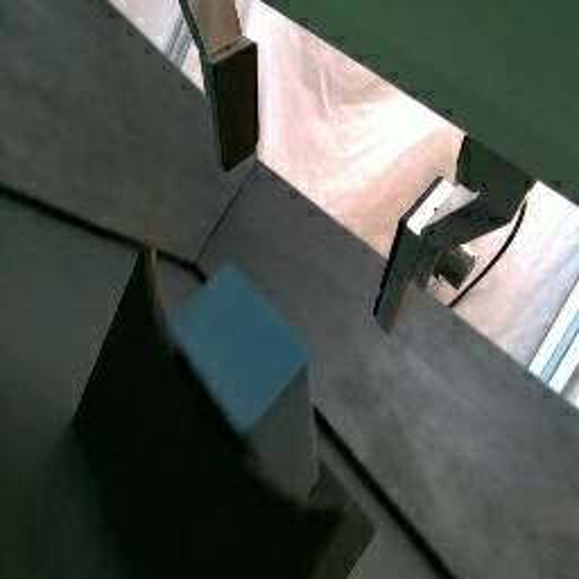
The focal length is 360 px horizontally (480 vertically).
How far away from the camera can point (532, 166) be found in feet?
0.21

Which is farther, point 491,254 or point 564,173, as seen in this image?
point 491,254

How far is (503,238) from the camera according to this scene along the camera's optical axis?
48.9 centimetres

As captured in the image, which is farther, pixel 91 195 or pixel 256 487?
pixel 91 195

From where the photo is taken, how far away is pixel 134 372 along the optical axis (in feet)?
0.50

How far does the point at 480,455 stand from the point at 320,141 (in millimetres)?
499

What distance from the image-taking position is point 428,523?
0.29 m

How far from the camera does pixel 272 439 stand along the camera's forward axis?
12.9 cm

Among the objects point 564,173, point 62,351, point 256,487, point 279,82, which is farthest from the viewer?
point 279,82

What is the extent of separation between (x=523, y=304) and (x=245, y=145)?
463 mm

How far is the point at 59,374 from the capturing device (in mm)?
186

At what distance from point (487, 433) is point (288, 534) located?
0.996 feet

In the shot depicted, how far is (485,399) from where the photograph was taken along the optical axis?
0.35 m

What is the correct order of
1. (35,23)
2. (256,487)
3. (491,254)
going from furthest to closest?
(491,254), (35,23), (256,487)

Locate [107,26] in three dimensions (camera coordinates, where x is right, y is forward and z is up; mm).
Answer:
(-195, 391, 223)

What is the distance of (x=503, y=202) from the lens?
87 millimetres

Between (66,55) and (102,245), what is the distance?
0.475 ft

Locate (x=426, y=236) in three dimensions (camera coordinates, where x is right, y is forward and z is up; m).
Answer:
(0.042, 0.103, 0.012)

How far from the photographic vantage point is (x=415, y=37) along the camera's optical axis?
0.231ft

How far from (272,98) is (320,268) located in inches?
16.60

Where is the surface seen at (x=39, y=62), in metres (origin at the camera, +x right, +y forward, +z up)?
(-0.225, 0.324, 0.160)

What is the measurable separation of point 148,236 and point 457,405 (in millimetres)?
359

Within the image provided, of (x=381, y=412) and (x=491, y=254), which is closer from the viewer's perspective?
(x=381, y=412)
